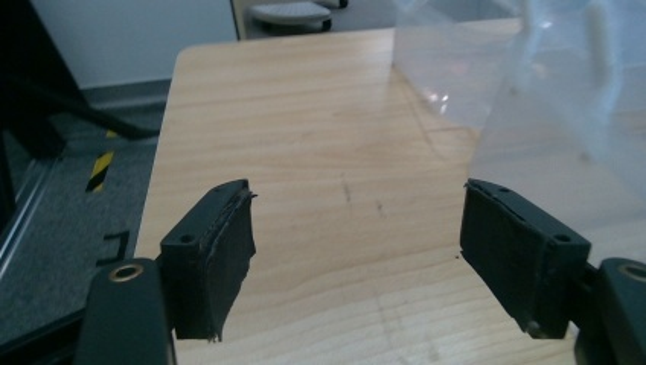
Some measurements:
### Work out how far the box wall at column 549, row 84 is from the camera's viewpoint. A rough figure will do.
roughly 17 cm

### What's the camera depth reading for pixel column 86, row 93? A rough figure will do.
roughly 129 cm

### Find the distance between pixel column 125, row 108 and the camera. A rough figure will do.
roughly 129 cm

### Of the two, pixel column 12, row 201 and pixel column 335, row 82, which one is farther back?
pixel column 12, row 201

### Is the camera closer to pixel column 316, row 204 than to pixel column 316, row 145? Return a boolean.
true

### Tell me how far into the scene pixel column 354, row 95 sits, measured from the camera. A rough figure will do.
roughly 34 cm

